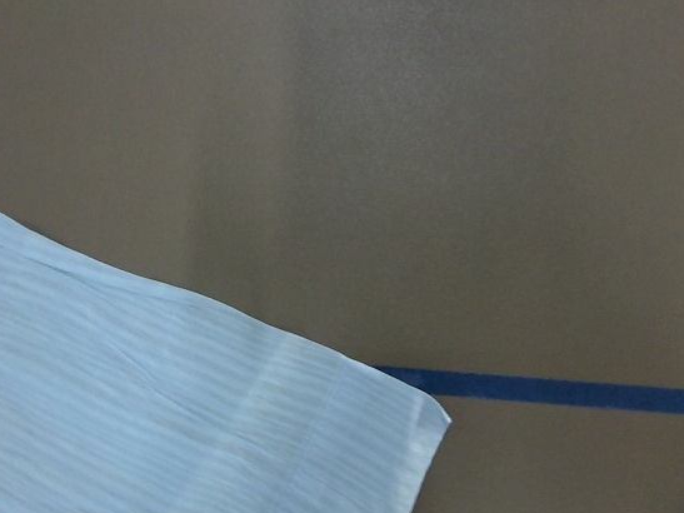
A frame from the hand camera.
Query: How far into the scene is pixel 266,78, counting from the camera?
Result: It's 0.265 meters away.
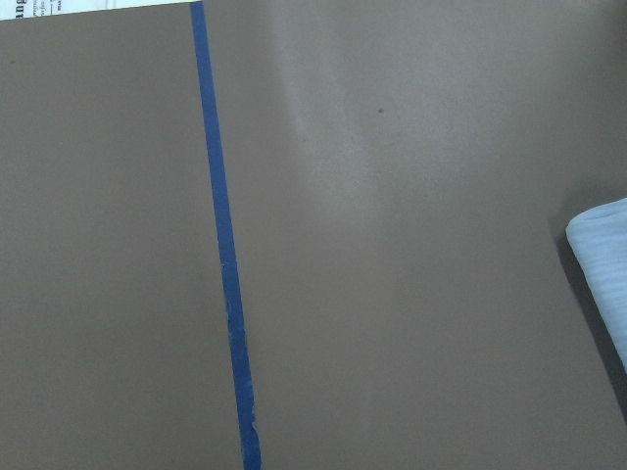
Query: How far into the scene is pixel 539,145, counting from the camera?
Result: It's 0.325 meters away.
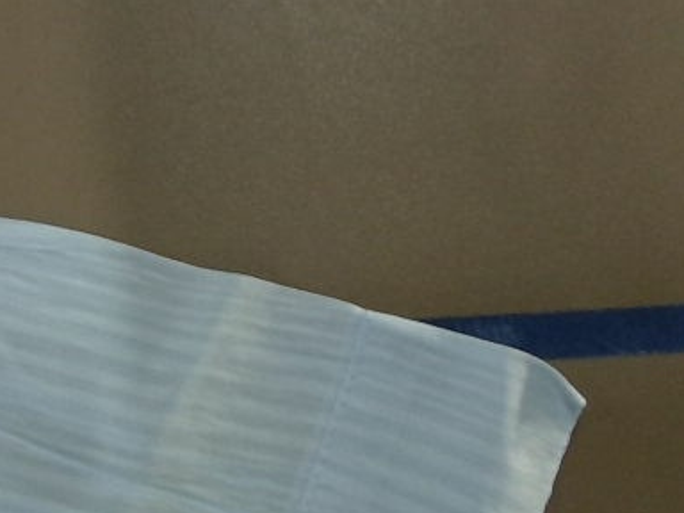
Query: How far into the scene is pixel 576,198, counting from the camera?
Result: It's 0.183 meters away.
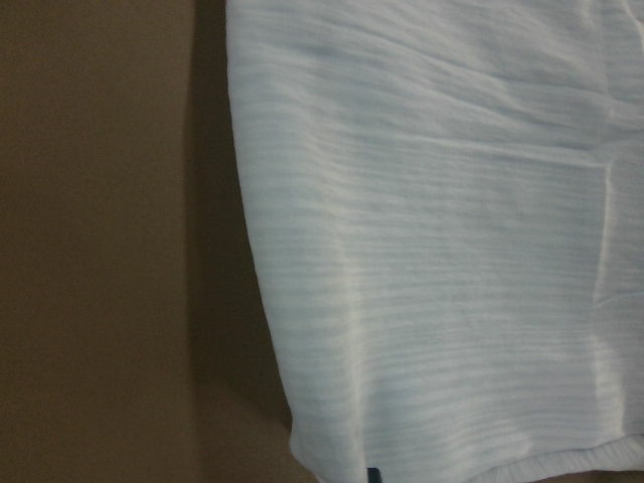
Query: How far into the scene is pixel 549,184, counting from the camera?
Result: It's 0.200 meters away.
